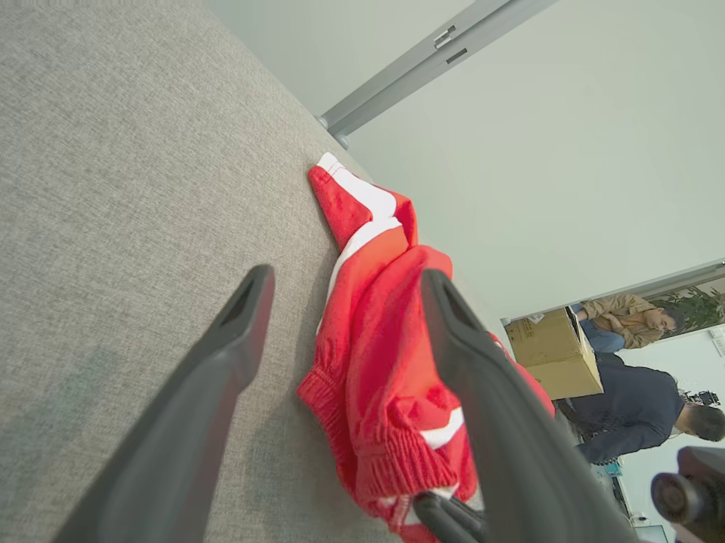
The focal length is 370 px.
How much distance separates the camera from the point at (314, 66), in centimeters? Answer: About 57.8 centimeters from the camera.
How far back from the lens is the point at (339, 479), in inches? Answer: The camera is 7.2 inches from the point at (339, 479).
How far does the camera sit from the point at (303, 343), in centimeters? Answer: I'd say 20.6 centimeters.
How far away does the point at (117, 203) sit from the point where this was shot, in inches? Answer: Close to 5.6 inches.
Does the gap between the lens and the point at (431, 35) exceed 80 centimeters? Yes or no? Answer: No.
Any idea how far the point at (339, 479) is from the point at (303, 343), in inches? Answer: ~2.7 inches
